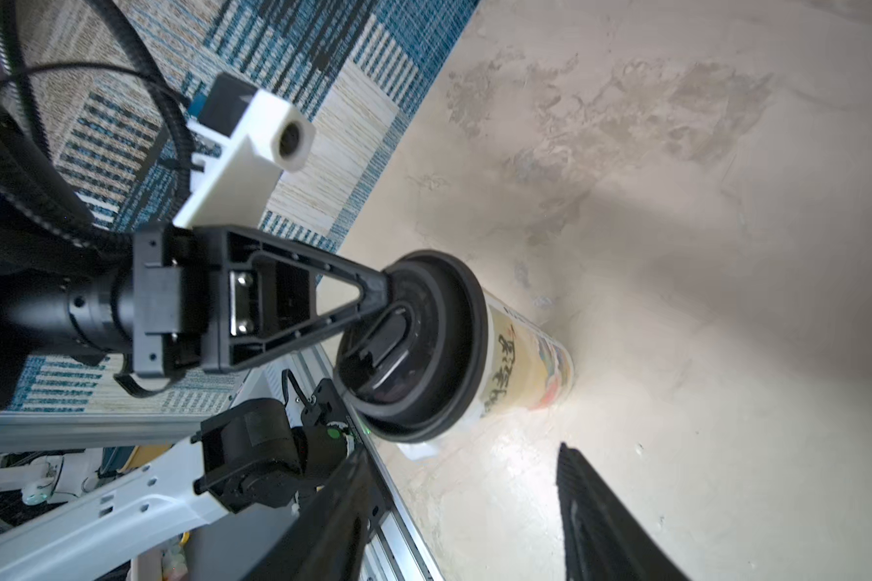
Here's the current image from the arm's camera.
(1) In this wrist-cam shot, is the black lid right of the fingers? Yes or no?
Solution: No.
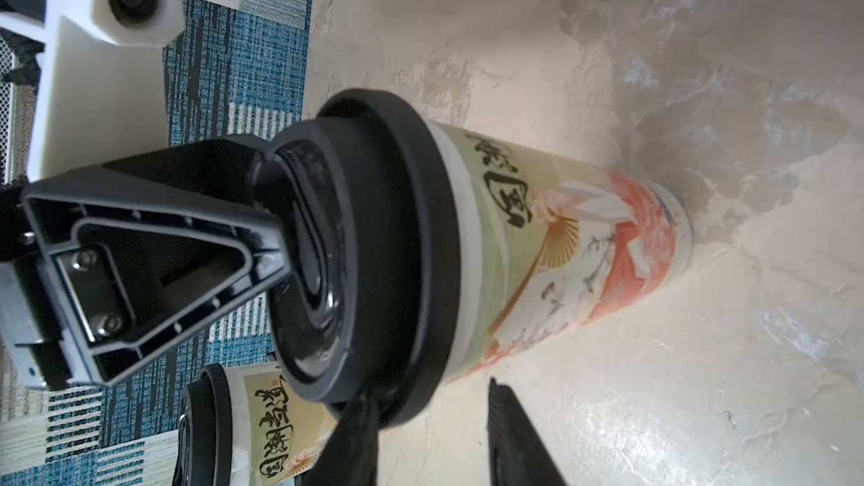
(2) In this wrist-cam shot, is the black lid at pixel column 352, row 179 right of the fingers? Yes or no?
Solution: No.
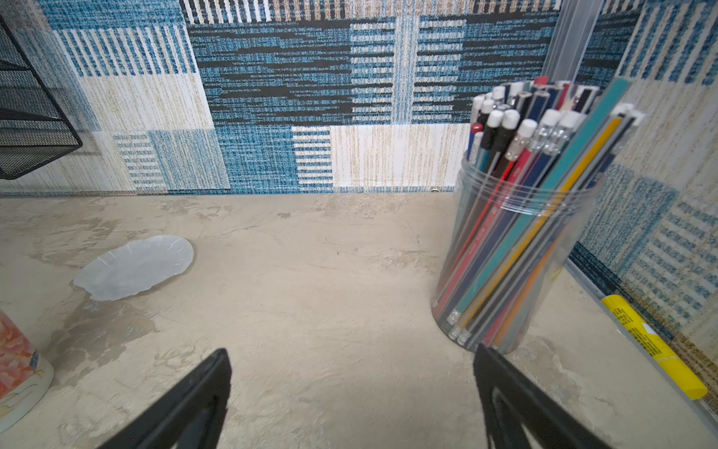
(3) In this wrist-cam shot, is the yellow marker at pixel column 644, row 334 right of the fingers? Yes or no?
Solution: Yes.
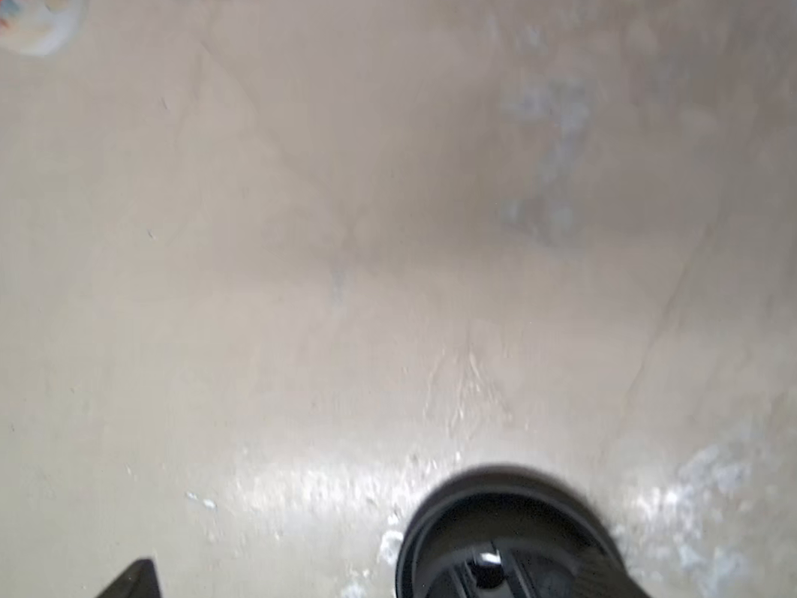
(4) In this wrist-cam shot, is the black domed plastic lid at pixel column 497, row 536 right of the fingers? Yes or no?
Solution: Yes.
